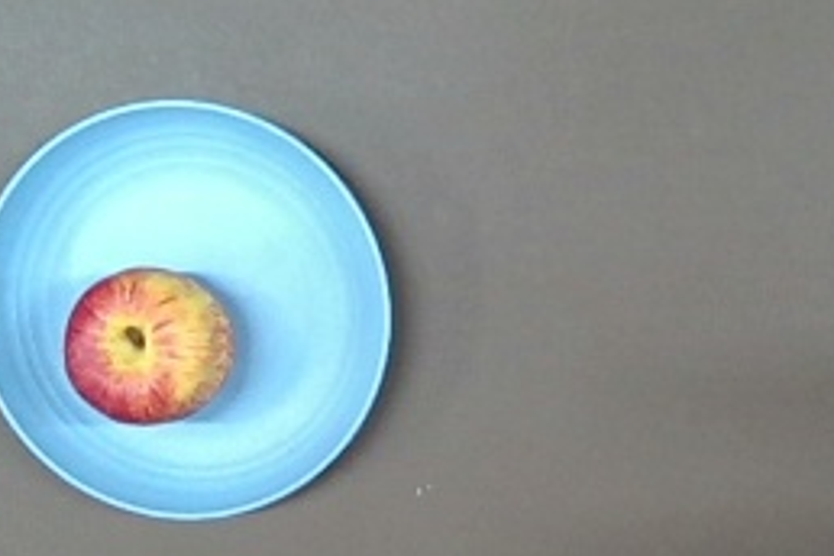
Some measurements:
Query: how far away is the apple at (150, 334) from the blue plate at (202, 189)
A rough figure will do.
Result: Approximately 87 mm
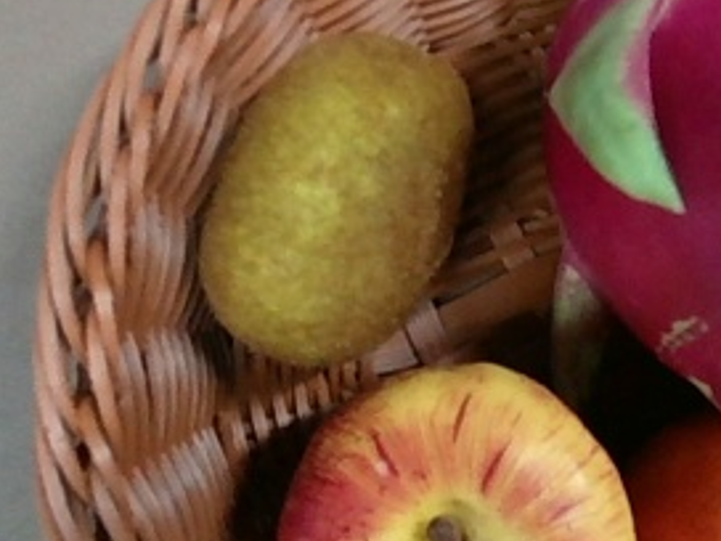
Query: how far away is the brownish-green fruit at (327, 226) from the apple at (457, 526)
A rough figure will do.
Result: Approximately 59 mm
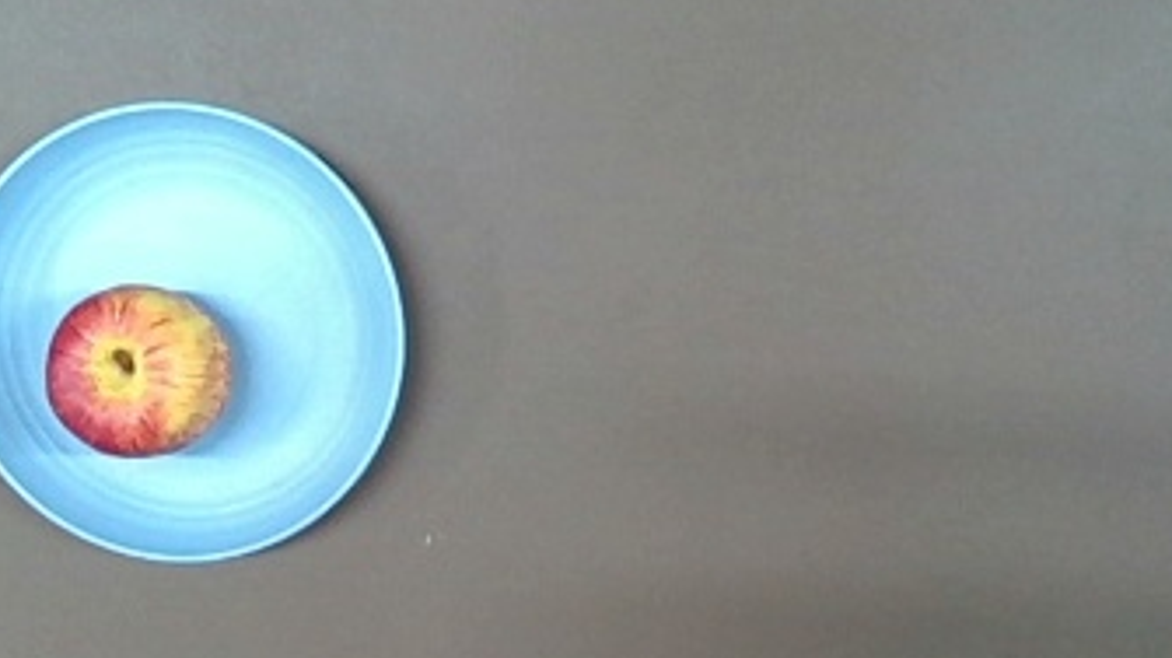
Query: how far away is the blue plate at (194, 197) from the apple at (138, 355)
A rough figure will do.
Result: Approximately 86 mm
